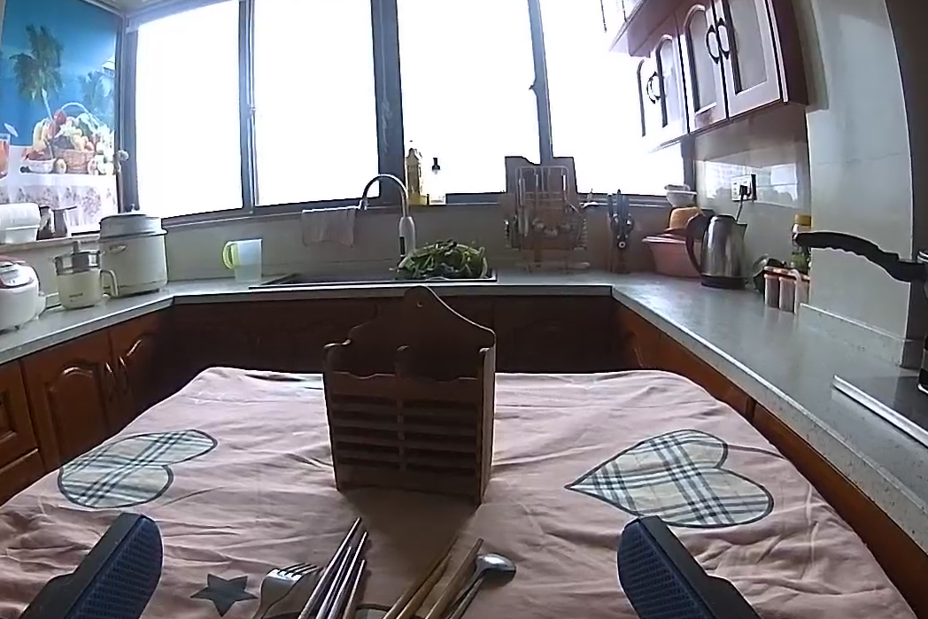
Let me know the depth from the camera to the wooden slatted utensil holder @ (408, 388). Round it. 46 cm
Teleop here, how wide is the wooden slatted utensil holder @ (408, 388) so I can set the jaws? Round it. 15 cm
